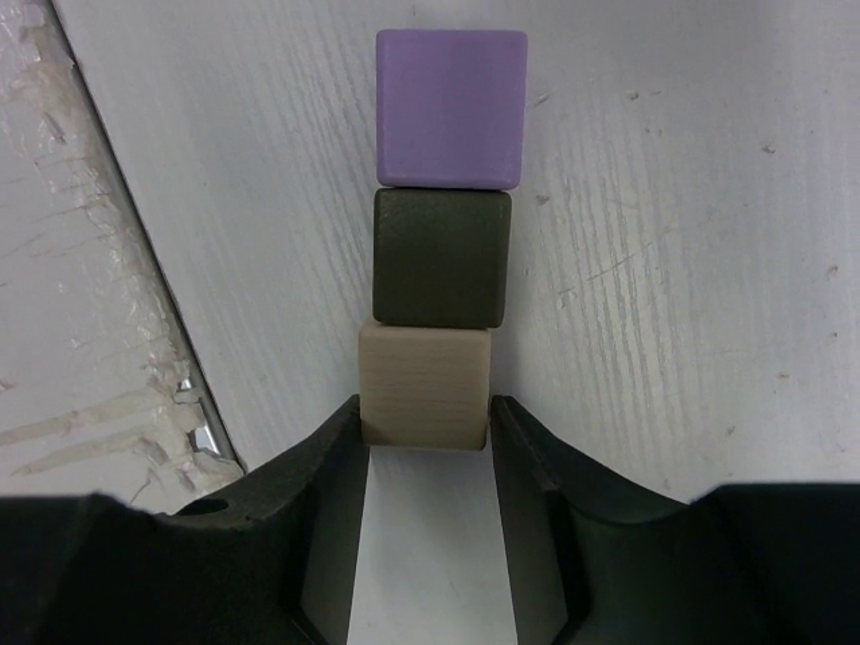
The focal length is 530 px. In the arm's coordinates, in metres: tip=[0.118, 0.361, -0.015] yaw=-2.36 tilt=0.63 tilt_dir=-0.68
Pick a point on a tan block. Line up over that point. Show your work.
Tan block: pixel (423, 383)
Going straight down, the gripper lands at: (435, 394)
Gap right in the image ≈ -0.001 m
Gap up in the image ≈ 0.013 m
Image right, in the arm's axes = (cos(yaw), sin(yaw)) = (cos(-2.36), sin(-2.36)) = (-0.710, -0.704)
Image up, in the arm's axes = (-sin(yaw), cos(yaw)) = (0.704, -0.710)
Move = gap right × image right + gap up × image up = -0.001 × (-0.710, -0.704) + 0.013 × (0.704, -0.710) = (0.010, -0.009) m
Target = tip + move = (0.118, 0.361) + (0.010, -0.009) = (0.128, 0.352) m
Distance to move = √(0.010² + (-0.009)²) = 0.013 m
Lined up already (within 0.02 m)? 0.013 < 0.02, so yes
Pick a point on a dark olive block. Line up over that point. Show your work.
Dark olive block: pixel (442, 257)
Going straight down, the gripper lands at: (435, 394)
Gap right in the image ≈ 0.004 m
Gap up in the image ≈ 0.042 m
Image right, in the arm's axes = (cos(yaw), sin(yaw)) = (cos(-2.36), sin(-2.36)) = (-0.710, -0.704)
Image up, in the arm's axes = (-sin(yaw), cos(yaw)) = (0.704, -0.710)
Move = gap right × image right + gap up × image up = 0.004 × (-0.710, -0.704) + 0.042 × (0.704, -0.710) = (0.027, -0.033) m
Target = tip + move = (0.118, 0.361) + (0.027, -0.033) = (0.145, 0.328) m
Distance to move = √(0.027² + (-0.033)²) = 0.043 m
Lined up already (within 0.02 m)? 0.043 ≥ 0.02, so no
